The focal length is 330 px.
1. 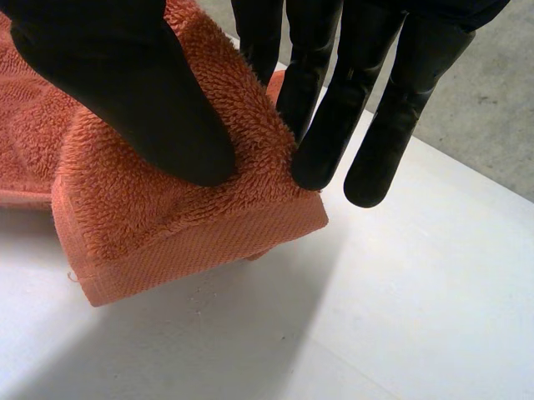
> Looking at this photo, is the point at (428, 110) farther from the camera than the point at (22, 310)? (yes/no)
Yes
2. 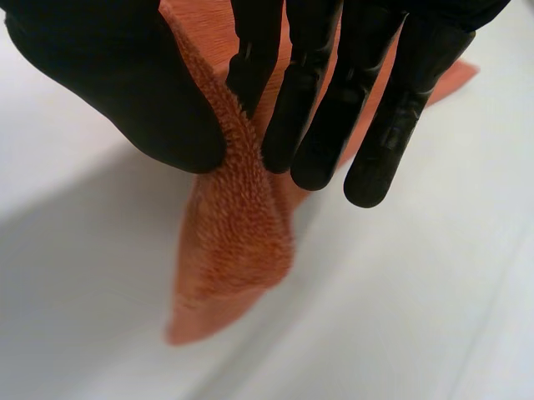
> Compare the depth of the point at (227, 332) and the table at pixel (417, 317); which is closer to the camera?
The point at (227, 332)
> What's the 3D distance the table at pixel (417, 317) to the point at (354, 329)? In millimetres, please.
52 mm
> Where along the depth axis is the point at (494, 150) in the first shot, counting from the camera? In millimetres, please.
565 mm
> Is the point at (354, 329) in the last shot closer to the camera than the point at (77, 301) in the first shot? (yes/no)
No
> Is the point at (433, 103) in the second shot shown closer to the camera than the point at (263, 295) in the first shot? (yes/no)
No
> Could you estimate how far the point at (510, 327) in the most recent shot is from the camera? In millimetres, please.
248 mm
